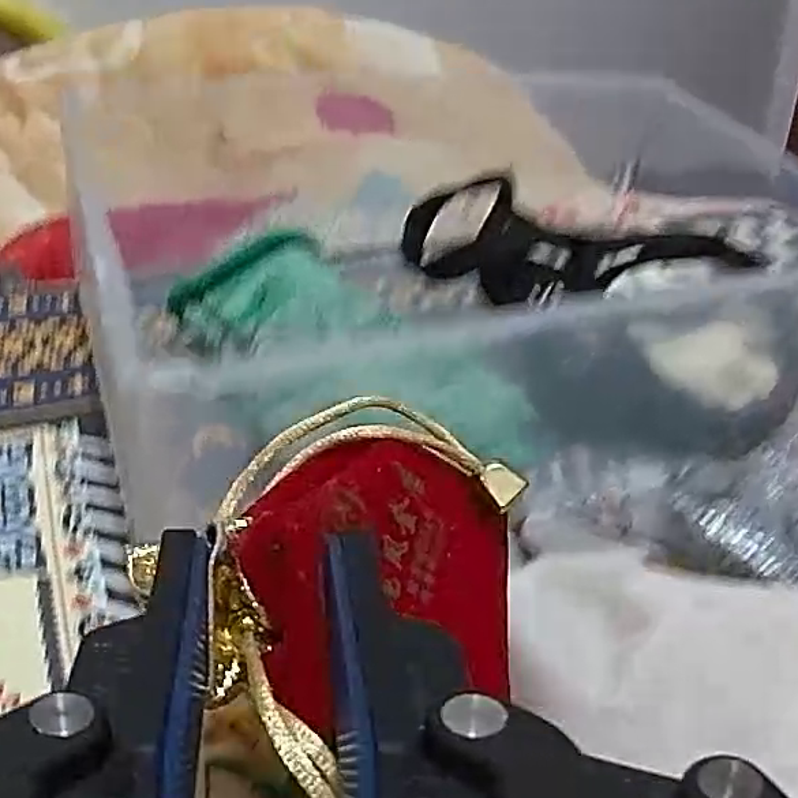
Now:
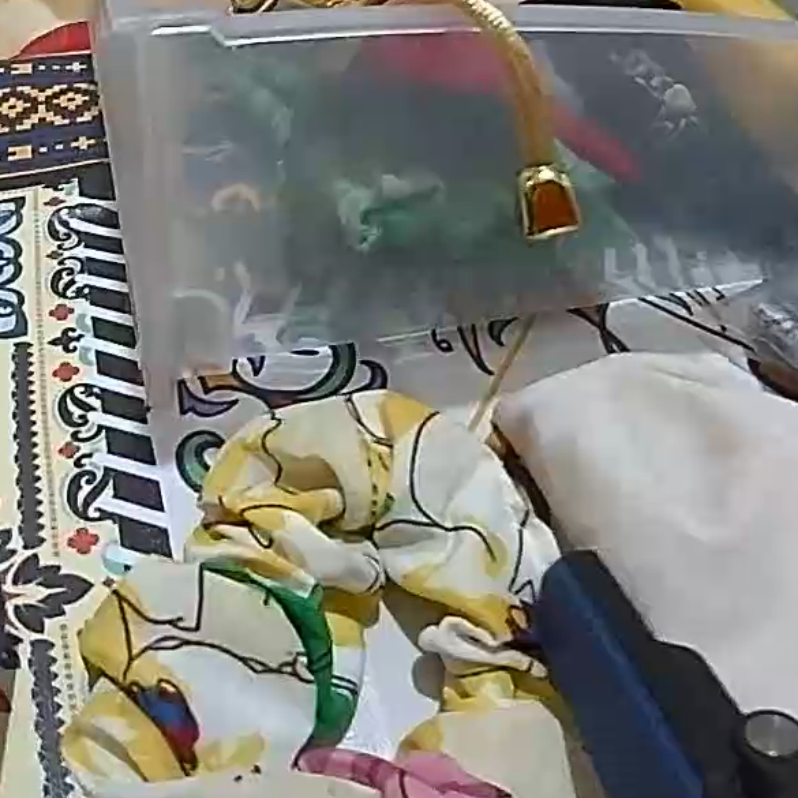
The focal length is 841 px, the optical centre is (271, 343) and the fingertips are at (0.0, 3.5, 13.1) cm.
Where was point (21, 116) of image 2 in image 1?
[21, 357]
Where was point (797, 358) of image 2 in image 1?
[696, 542]
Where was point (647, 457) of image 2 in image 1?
[562, 643]
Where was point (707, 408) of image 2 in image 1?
[612, 597]
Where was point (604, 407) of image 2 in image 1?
[529, 605]
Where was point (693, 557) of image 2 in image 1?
[593, 723]
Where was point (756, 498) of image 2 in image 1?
[651, 667]
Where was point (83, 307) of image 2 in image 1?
[91, 544]
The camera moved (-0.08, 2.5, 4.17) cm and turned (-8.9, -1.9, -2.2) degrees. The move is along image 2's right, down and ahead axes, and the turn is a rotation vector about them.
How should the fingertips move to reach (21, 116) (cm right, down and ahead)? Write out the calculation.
Same point in image 1: (21, 357)
Lens distortion: too large to triangulate
Estimated depth ≈ 23.8 cm
Right of the camera ≈ -7.5 cm
Down from the camera ≈ -6.8 cm
Offset = (right, down, depth) − fingertips = (-7.5, -6.8, 23.8) − (0.0, 3.5, 13.1) = (-7.5, -10.3, 10.7) cm
Between the fingers? no
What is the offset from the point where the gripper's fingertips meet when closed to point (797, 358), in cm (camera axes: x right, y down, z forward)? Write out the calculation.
Same point in image 1: (696, 542)
Lens distortion: too large to triangulate
Estimated depth ≈ 16.5 cm
Right of the camera ≈ 12.0 cm
Down from the camera ≈ 0.3 cm
Offset = (right, down, depth) − fingertips = (12.0, 0.3, 16.5) − (0.0, 3.5, 13.1) = (12.0, -3.2, 3.4) cm
Between the fingers? no
